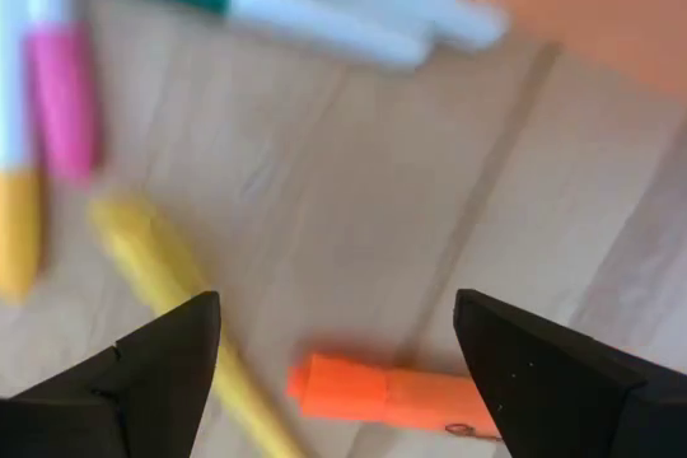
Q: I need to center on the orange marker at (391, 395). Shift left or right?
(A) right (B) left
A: A
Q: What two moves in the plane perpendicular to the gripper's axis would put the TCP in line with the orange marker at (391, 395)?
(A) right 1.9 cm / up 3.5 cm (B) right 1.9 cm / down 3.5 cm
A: B
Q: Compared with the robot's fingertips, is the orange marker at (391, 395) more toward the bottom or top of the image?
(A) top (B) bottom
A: B
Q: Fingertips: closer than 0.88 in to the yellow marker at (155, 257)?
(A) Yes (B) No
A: B
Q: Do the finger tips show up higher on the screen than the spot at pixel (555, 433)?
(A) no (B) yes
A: B
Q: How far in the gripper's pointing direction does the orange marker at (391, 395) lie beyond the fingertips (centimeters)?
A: 0.6 cm
